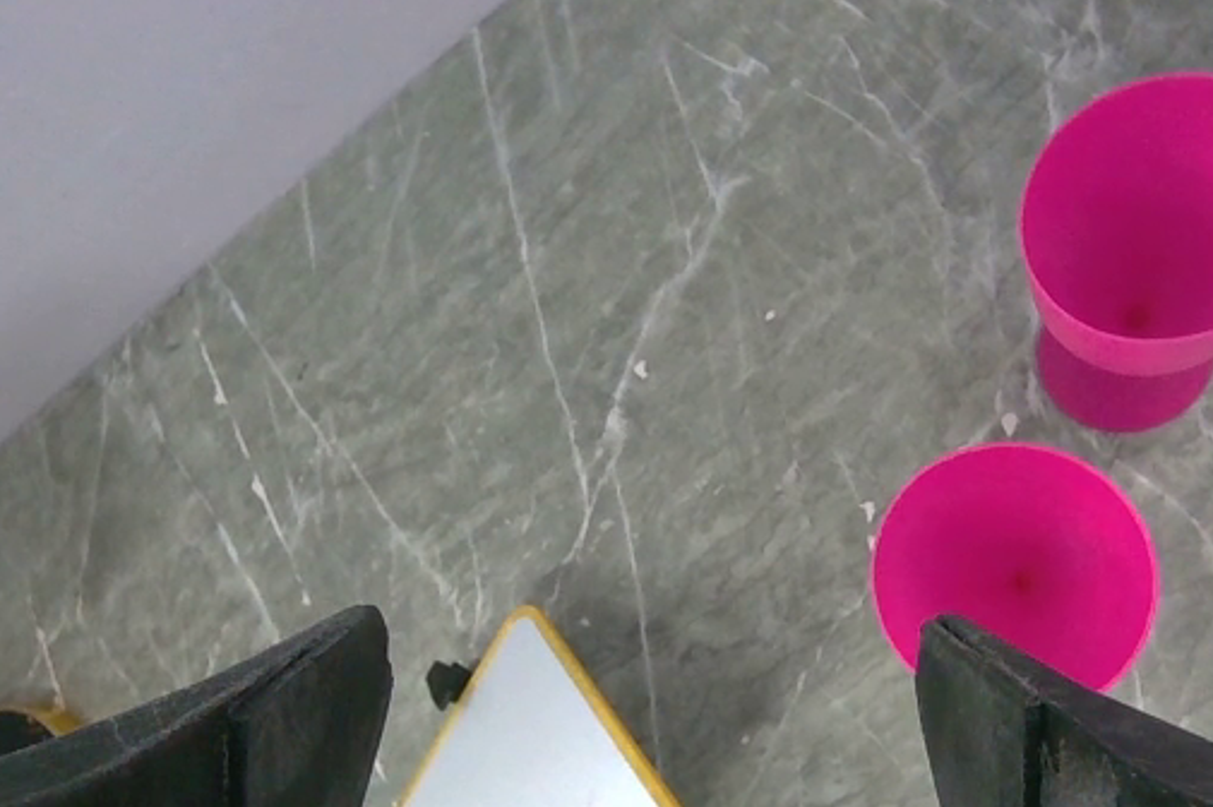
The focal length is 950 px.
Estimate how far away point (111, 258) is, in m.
0.599
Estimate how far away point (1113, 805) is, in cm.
8.6
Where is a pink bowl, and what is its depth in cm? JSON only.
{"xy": [1014, 536], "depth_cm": 35.8}
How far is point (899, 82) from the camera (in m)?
0.477
